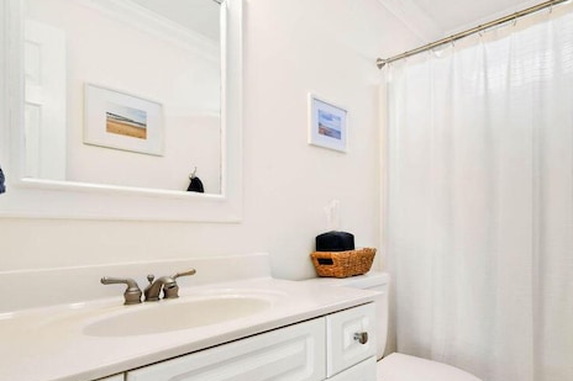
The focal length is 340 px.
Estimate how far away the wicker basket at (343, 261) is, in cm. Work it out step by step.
Endpoints: (310, 259), (376, 254)
Actual size ≈ 28.1 cm
Size in pixels = sqrt((376 - 310)^2 + (259 - 254)^2) = 66 px
Distance = focal length * actual size / size in pixels = 340 * 28.1 / 66 = 144.8 cm
